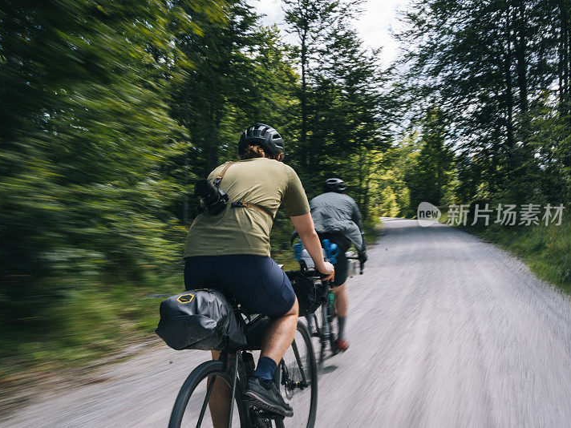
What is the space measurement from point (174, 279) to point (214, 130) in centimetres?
727

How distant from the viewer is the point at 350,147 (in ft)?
60.8

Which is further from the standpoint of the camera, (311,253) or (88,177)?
(88,177)

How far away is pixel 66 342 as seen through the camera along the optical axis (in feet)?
13.2

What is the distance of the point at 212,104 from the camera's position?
13.4 metres

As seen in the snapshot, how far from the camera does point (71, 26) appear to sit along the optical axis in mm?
3613

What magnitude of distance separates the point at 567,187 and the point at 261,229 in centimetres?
1714

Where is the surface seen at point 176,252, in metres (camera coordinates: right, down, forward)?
(-1.67, 0.58, 5.93)

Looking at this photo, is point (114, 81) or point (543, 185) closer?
point (114, 81)

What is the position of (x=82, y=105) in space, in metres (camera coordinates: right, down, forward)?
(-2.06, -1.10, 3.89)

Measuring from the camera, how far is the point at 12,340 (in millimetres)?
3679

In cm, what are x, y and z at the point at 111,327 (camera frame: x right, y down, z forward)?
(-213, 138, 470)

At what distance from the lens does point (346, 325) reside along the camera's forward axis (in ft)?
17.4

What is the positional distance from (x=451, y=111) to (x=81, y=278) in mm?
23555

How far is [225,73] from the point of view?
44.3 feet

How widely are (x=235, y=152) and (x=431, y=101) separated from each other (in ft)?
48.2

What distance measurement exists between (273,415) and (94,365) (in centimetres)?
274

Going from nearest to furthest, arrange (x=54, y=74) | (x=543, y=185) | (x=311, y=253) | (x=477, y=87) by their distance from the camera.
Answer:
(x=311, y=253) < (x=54, y=74) < (x=543, y=185) < (x=477, y=87)

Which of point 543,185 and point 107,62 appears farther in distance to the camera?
point 543,185

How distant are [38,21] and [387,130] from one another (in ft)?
57.8

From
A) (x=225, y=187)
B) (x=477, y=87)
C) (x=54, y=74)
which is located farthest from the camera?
(x=477, y=87)

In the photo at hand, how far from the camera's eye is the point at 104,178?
4.36 m

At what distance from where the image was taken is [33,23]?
3.49 meters
